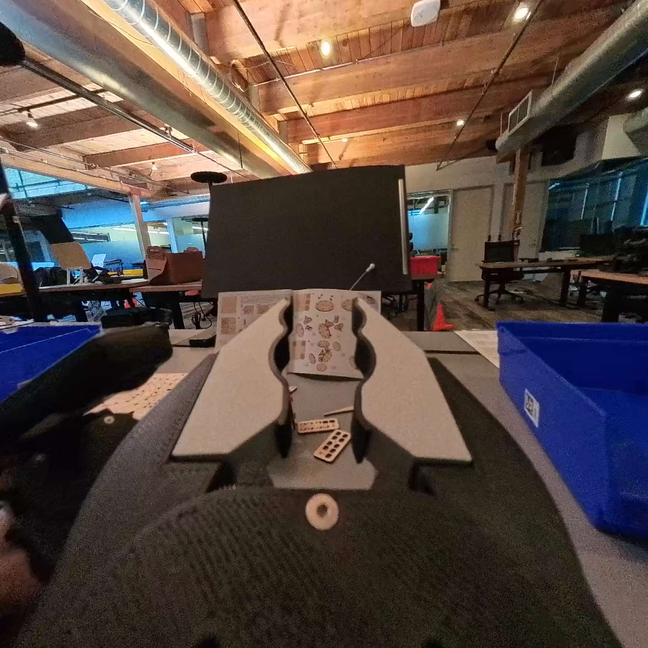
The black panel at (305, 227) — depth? That's 59.1 cm.
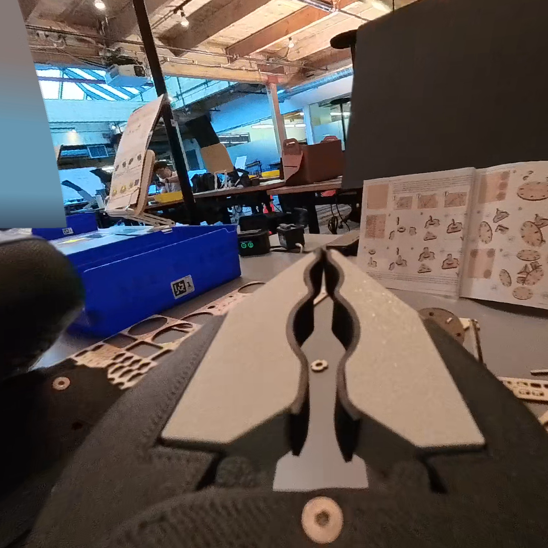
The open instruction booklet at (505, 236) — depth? That's 37.0 cm.
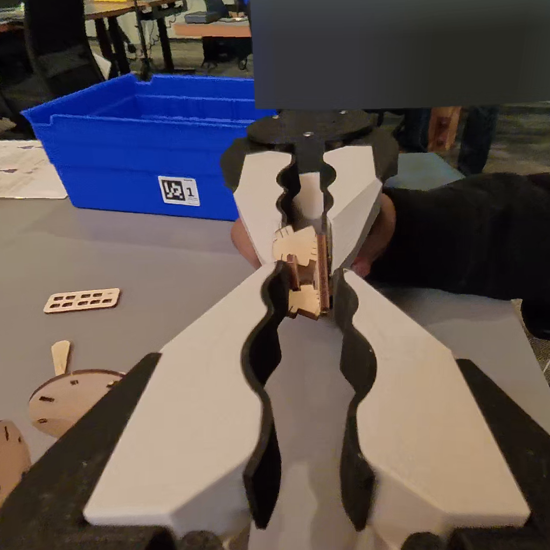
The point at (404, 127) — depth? That's 223.4 cm.
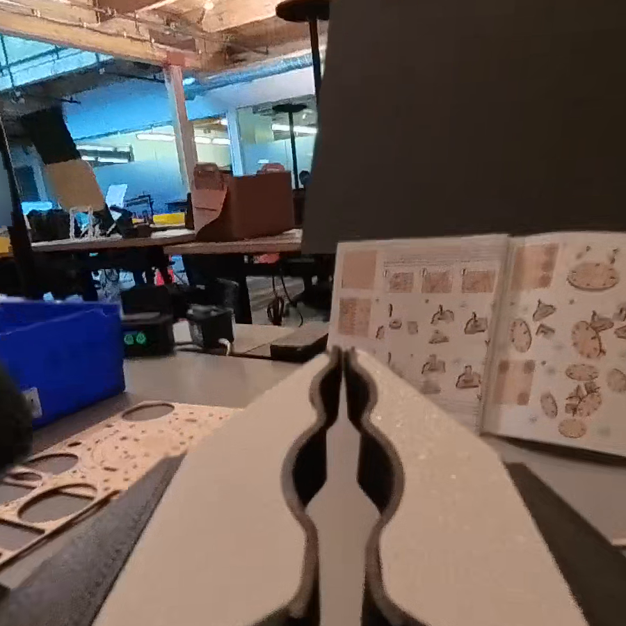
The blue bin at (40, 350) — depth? That's 56.2 cm.
